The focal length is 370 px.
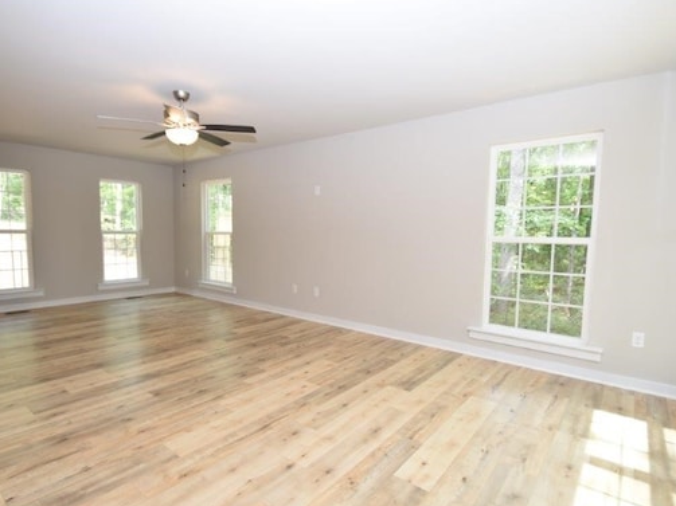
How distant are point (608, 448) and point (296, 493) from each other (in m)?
1.85

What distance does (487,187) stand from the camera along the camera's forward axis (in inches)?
145

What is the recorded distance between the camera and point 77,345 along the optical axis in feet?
12.9

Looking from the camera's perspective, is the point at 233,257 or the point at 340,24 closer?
the point at 340,24

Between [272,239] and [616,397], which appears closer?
[616,397]

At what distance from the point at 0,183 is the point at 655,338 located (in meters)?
7.95

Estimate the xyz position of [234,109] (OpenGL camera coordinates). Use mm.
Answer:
(-1066, 1479, -3758)

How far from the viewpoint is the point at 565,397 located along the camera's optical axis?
9.45 ft

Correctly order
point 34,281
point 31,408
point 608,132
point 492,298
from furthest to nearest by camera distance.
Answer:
point 34,281 > point 492,298 > point 608,132 > point 31,408

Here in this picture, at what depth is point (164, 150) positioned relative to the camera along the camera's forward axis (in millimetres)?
5788

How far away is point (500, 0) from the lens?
1.99 m

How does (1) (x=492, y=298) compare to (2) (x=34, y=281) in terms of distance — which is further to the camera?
(2) (x=34, y=281)

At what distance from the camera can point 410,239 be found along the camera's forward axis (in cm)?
421

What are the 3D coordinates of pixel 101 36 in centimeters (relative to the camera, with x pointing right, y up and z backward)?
(-152, 139, -233)

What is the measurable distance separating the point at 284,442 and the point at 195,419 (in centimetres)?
67

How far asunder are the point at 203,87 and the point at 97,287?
4.77 meters

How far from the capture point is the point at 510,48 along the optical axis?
2504mm

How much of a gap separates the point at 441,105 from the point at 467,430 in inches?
113

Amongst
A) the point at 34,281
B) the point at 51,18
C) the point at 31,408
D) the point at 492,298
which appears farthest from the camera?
the point at 34,281

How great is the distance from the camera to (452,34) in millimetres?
2317

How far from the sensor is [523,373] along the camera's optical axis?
11.0 feet

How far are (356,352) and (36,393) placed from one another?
2695 mm

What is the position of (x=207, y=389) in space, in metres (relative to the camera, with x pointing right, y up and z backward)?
(-1.03, -1.08, -2.92)
